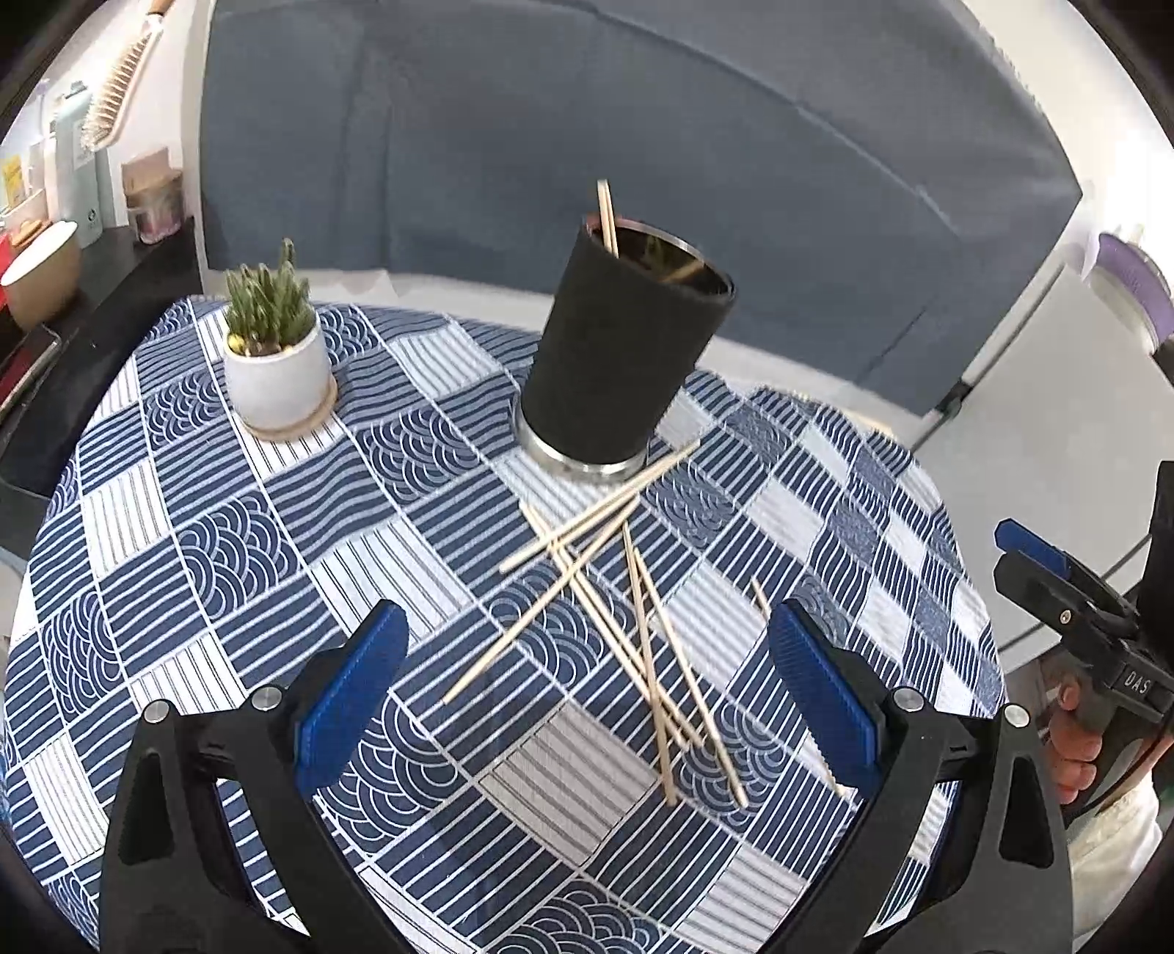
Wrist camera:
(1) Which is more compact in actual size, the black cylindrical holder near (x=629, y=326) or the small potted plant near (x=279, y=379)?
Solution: small potted plant
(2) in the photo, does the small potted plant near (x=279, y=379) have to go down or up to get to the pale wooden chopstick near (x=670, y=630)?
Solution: down
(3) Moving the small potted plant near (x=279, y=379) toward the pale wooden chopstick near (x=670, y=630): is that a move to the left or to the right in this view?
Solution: right
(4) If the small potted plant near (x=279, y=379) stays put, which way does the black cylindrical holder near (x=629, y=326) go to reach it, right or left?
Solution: left
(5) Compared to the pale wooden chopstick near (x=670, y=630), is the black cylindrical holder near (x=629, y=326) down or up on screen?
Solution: up
